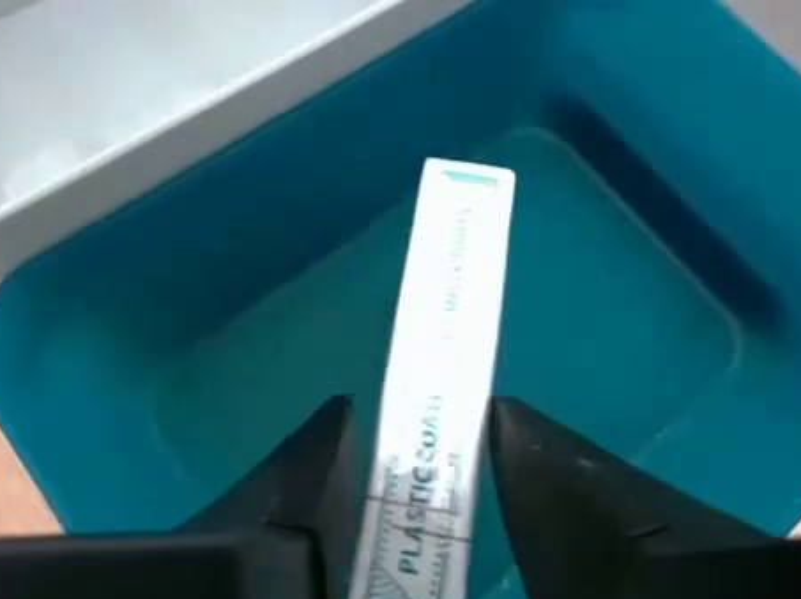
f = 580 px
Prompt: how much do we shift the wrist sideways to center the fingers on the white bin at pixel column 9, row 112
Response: 0.130m left

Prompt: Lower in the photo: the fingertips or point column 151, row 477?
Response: point column 151, row 477

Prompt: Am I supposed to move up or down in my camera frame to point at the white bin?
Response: up

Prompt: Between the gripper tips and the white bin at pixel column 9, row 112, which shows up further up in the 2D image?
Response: the white bin at pixel column 9, row 112

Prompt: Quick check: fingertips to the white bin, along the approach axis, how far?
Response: 0.103m

